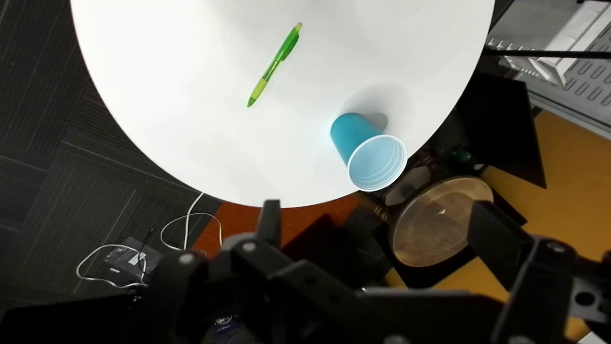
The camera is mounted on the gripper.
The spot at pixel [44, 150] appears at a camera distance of 1.108 meters.
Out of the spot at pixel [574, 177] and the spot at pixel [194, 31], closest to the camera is the spot at pixel [194, 31].
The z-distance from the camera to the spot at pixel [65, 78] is 1.021 meters.
